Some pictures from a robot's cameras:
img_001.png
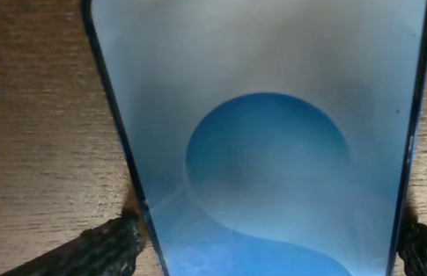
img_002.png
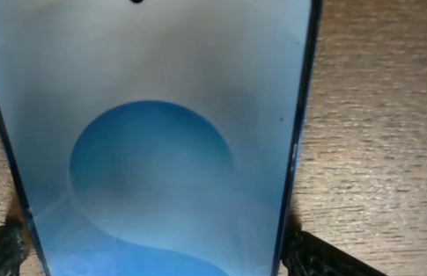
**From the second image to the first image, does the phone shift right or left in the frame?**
right

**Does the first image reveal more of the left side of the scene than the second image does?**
yes

